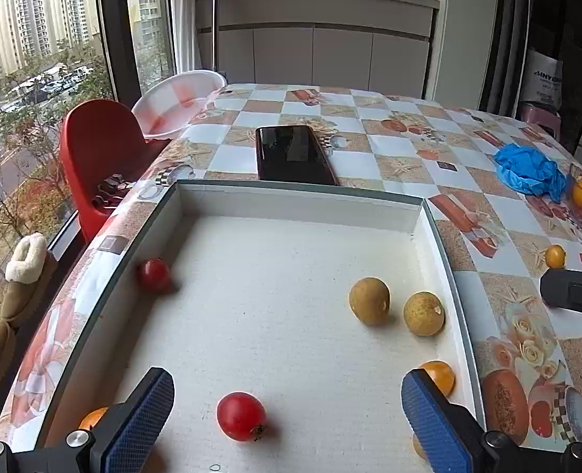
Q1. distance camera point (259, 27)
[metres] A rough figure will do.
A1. 1.36 m

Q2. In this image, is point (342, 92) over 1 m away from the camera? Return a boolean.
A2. false

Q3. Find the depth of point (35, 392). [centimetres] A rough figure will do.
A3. 14 cm

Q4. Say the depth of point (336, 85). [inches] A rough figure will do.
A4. 61 in

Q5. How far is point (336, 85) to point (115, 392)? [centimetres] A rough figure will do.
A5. 168 cm

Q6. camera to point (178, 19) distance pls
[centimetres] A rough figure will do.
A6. 128 cm

